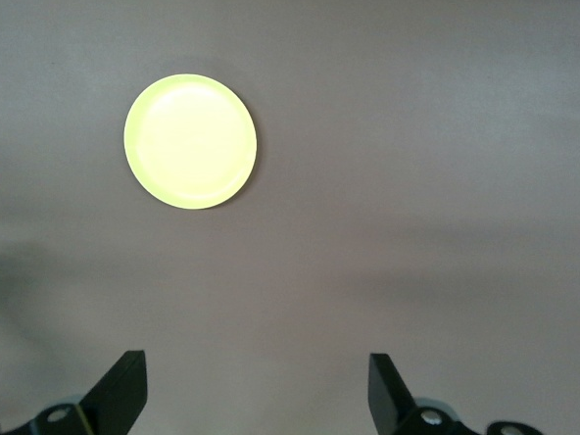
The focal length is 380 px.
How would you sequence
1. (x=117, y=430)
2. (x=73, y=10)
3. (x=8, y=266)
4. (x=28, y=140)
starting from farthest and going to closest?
(x=8, y=266)
(x=28, y=140)
(x=73, y=10)
(x=117, y=430)

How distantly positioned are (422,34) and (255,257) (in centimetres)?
39.2

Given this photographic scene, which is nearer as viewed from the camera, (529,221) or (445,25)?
(445,25)

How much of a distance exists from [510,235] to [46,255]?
2.340 feet

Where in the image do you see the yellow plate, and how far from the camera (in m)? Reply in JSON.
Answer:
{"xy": [191, 141], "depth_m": 0.541}

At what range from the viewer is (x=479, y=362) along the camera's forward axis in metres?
0.620

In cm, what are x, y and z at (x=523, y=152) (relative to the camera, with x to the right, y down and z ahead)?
(33.9, -9.4, 55.1)

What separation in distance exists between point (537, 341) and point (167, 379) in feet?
2.009

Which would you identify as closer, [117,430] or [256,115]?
[117,430]

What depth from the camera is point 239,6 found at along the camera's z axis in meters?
0.508

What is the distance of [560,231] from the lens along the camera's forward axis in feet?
1.889

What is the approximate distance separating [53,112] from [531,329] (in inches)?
31.59

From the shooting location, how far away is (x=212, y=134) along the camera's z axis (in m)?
0.539

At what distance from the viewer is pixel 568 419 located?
0.642 meters

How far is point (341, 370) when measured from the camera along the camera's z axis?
0.620 metres

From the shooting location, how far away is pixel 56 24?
0.510 metres

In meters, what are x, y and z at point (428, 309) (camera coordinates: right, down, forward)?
(0.220, 0.146, 0.599)

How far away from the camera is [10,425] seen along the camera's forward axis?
0.637 meters
